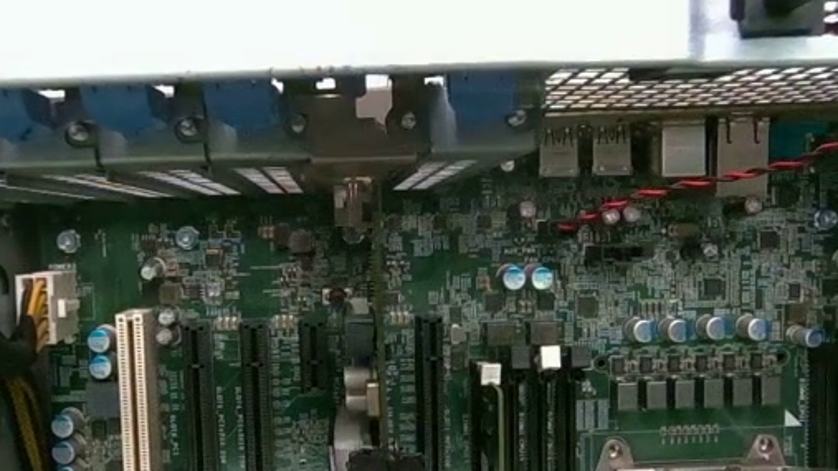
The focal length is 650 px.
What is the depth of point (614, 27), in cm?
8.0
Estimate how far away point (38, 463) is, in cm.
22.4
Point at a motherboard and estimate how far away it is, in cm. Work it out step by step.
Location: (600, 377)
Edges: (60, 344), (810, 379)
Size in pixels = √((810 - 60)² + (379 - 344)²) = 751 px
Real size ≈ 27.3 cm
Depth = focal length · real size / size in pixels = 650 · 27.3 / 751 = 23.6 cm
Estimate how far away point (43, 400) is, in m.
0.227
